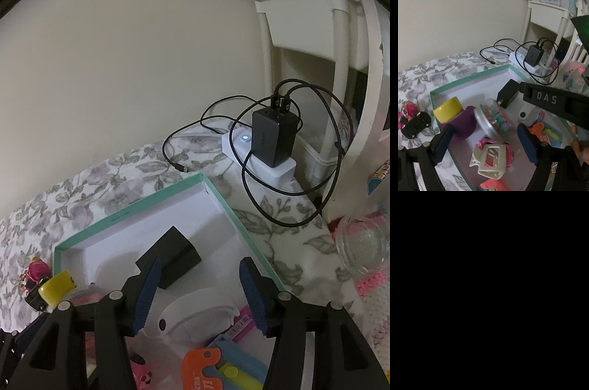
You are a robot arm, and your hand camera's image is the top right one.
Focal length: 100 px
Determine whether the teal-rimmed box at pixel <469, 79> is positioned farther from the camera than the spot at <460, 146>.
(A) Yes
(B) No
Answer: (A) Yes
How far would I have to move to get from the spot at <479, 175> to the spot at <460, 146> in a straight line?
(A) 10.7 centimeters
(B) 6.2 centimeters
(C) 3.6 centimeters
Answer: (B) 6.2 centimeters
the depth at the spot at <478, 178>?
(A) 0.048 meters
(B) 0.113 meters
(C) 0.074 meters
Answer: (B) 0.113 meters
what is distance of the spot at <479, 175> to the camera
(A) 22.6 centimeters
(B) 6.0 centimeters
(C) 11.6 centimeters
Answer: (C) 11.6 centimeters
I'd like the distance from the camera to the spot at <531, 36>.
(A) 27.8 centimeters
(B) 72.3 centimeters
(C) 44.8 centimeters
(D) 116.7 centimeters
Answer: (C) 44.8 centimeters
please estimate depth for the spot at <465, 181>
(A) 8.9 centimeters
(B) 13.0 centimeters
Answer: (A) 8.9 centimeters
